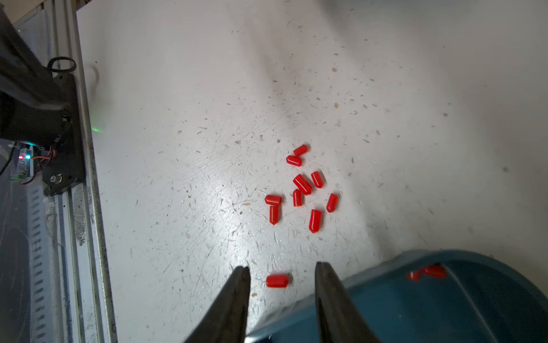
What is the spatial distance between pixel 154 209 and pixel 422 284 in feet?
1.037

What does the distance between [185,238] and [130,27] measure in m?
0.345

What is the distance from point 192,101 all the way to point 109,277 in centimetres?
24.9

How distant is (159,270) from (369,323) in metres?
0.245

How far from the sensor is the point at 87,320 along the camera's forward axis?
25.2cm

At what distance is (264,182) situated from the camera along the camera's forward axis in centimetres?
23.3

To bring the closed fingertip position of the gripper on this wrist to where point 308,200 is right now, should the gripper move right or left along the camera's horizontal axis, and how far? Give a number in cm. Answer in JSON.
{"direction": "right", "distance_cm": 3.6}

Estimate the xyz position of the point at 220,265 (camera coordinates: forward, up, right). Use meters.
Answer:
(0.228, -0.106, -0.066)

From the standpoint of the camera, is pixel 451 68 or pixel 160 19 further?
pixel 160 19

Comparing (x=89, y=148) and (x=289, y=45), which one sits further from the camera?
(x=89, y=148)

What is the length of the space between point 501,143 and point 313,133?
0.184 m

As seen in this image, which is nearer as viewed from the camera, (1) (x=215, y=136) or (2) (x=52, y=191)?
(1) (x=215, y=136)

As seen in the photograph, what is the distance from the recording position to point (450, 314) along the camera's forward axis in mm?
174

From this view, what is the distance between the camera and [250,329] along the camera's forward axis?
21.0 centimetres

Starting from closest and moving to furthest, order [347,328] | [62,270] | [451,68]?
[347,328] < [451,68] < [62,270]

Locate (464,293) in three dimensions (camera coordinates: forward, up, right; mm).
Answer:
(173, -105, 171)

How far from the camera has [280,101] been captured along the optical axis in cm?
24.6

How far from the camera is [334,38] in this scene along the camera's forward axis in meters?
0.245

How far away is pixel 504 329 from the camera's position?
16.1 centimetres

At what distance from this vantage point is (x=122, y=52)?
321 mm

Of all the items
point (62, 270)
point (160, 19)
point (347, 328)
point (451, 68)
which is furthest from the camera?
point (160, 19)

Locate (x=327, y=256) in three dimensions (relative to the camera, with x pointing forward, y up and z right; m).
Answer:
(0.205, -0.087, 0.055)

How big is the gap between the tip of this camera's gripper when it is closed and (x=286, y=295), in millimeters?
136

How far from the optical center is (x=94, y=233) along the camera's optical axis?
0.895 ft

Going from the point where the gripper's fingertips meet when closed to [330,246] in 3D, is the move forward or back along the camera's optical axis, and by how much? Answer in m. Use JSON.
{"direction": "forward", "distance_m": 0.111}

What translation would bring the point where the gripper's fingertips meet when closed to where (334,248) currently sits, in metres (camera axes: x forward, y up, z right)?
(0.110, -0.029, 0.061)

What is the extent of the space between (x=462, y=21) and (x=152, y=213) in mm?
435
